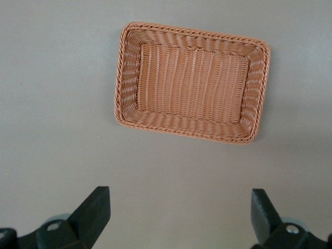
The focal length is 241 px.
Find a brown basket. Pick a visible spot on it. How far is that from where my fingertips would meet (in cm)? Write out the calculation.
Where the fingertips would meet: pixel (181, 202), depth ≈ 16.4 cm
Brown basket: pixel (123, 77), depth ≈ 56.8 cm
Ahead = object depth - fingertip depth = 56.8 - 16.4 = 40.4 cm
Right of the fingertips ≈ -16.2 cm
Down from the fingertips ≈ -14.1 cm
Total distance = √(ahead² + right² + down²) = √(40.4² + (-16.2)² + (-14.1)²) = 45.8 cm
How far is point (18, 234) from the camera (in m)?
0.705
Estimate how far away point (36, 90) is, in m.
0.640
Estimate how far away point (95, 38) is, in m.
0.613
